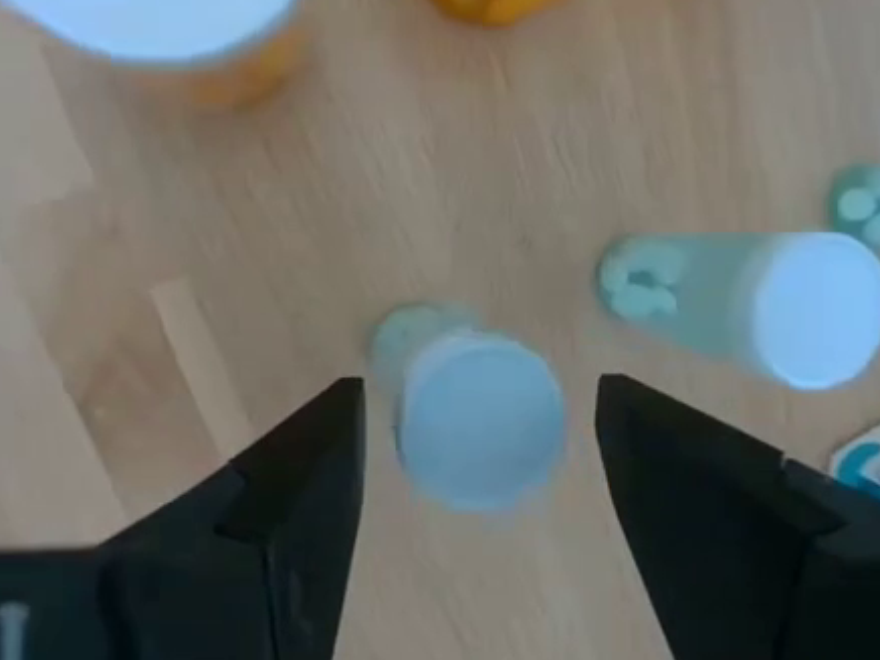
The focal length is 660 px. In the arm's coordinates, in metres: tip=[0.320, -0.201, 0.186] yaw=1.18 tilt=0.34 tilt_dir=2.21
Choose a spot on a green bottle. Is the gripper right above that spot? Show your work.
Green bottle: pixel (475, 416)
Spot straight below the gripper: (481, 416)
Gap right in the image ≈ -0.003 m
Gap up in the image ≈ 0.002 m
Image right, in the arm's axes = (cos(yaw), sin(yaw)) = (cos(1.18), sin(1.18)) = (0.381, 0.925)
Image up, in the arm's axes = (-sin(yaw), cos(yaw)) = (-0.925, 0.381)
Move = gap right × image right + gap up × image up = -0.003 × (0.381, 0.925) + 0.002 × (-0.925, 0.381) = (-0.003, -0.002) m
Goal = tip + move = (0.320, -0.201) + (-0.003, -0.002) = (0.317, -0.203) m
Distance to move = √((-0.003)² + (-0.002)²) = 0.004 m
Lined up (within 0.02 m)? 0.004 < 0.02, so yes
